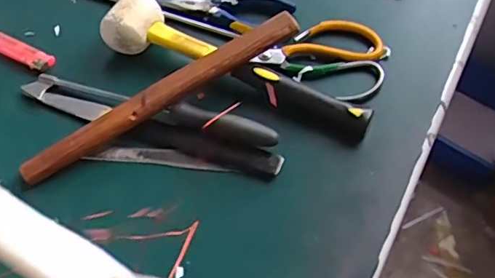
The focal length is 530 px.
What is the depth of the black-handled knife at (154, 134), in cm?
49.1
